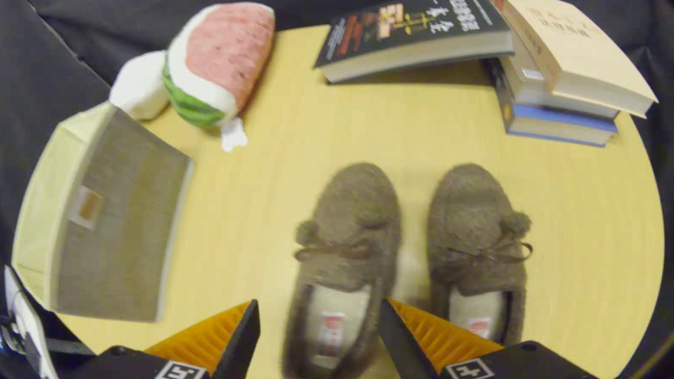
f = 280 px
At which pixel can you see the watermelon-slice plush toy, and how far away, in centimetres?
=> x=215, y=72, 31.1 cm
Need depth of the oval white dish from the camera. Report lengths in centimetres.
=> I can't tell, because I don't see any oval white dish.
Quick one: the point at x=412, y=333 or the point at x=442, y=152, which is farther out from the camera?
=> The point at x=442, y=152, by depth.
Of the point at x=360, y=232 and the point at x=217, y=110, which has the smaller depth?
=> The point at x=360, y=232, it seems.
